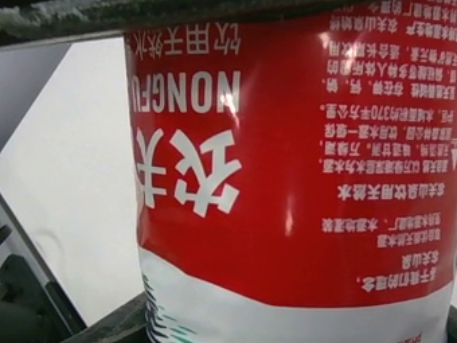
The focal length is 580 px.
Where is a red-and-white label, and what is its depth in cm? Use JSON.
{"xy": [304, 113], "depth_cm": 8.3}
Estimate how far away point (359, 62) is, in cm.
8.1
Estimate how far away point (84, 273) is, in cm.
52.1
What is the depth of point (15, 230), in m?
0.592
